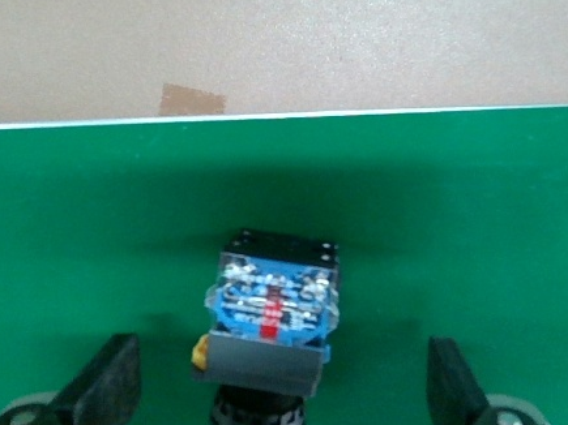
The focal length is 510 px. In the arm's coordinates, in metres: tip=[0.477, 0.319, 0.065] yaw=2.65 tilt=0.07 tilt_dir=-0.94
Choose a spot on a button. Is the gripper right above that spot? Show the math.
Button: at (270, 323)
Going straight down, the gripper lands at: (288, 351)
Gap right in the image ~ -0.001 m
Gap up in the image ~ 0.021 m
Image right, in the arm's axes = (cos(yaw), sin(yaw)) = (cos(2.65), sin(2.65)) = (-0.882, 0.472)
Image up, in the arm's axes = (-sin(yaw), cos(yaw)) = (-0.472, -0.882)
Move = gap right * image right + gap up * image up = -0.001 * (-0.882, 0.472) + 0.021 * (-0.472, -0.882) = (-0.009, -0.019) m
Goal = tip + move = (0.477, 0.319) + (-0.009, -0.019) = (0.468, 0.300) m
Distance to move = sqrt((-0.009)**2 + (-0.019)**2) = 0.021 m
Lined up (within 0.02 m)? 0.021 >= 0.02, so no
